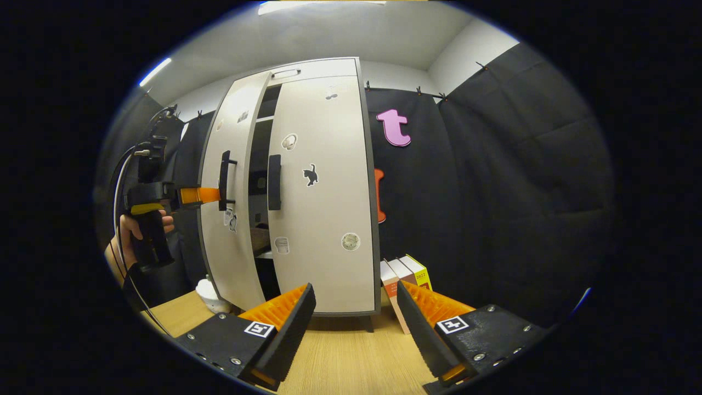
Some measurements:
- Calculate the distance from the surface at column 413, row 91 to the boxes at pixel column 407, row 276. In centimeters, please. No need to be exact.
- About 131 centimeters.
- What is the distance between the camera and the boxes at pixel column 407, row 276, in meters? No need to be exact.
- About 0.38 meters.
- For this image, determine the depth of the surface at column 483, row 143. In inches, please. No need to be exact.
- About 26 inches.
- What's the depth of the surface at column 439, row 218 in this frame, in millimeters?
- About 845 millimeters.
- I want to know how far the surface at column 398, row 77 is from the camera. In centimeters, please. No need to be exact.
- About 140 centimeters.
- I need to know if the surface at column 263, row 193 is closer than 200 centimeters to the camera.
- Yes.
